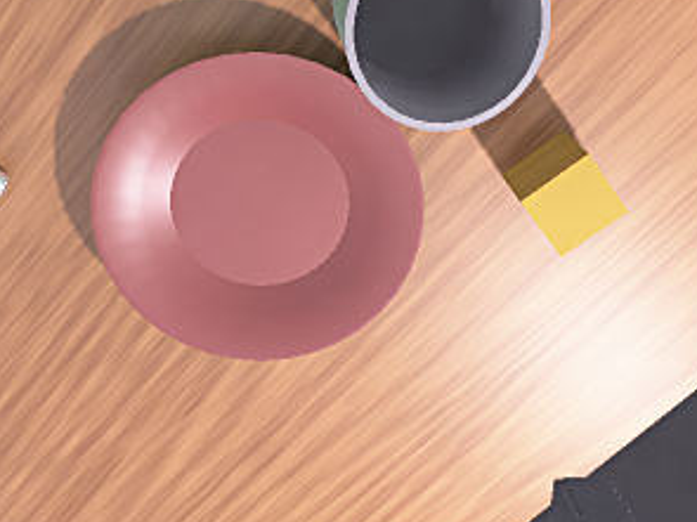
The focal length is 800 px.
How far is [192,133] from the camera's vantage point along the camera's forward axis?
36.9 centimetres

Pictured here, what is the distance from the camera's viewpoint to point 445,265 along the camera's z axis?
0.416 m

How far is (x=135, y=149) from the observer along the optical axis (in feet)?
1.186

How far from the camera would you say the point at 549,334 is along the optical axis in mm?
439

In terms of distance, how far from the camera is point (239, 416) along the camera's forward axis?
1.471ft

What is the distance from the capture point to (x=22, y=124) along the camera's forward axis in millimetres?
368

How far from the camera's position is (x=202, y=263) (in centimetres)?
40.1

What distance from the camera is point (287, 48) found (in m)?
0.362

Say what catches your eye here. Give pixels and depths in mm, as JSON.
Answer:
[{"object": "plate", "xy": [256, 206], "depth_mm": 390}, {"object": "cube", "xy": [565, 192], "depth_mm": 364}]
